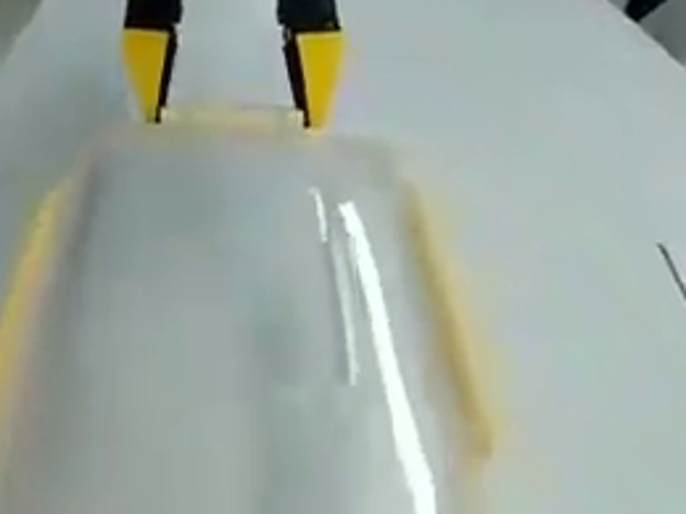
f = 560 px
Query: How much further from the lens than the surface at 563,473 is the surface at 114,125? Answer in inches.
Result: About 4.1 in.
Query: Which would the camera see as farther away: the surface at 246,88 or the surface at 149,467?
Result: The surface at 246,88 lies farther out.
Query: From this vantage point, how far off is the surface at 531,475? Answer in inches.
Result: 10.1 in or so.
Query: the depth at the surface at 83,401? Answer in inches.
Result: Around 7.7 in.
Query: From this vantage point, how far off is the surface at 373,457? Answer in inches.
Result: I'd say 8.6 in.
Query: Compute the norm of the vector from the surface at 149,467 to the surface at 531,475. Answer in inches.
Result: My estimate is 7.4 in.
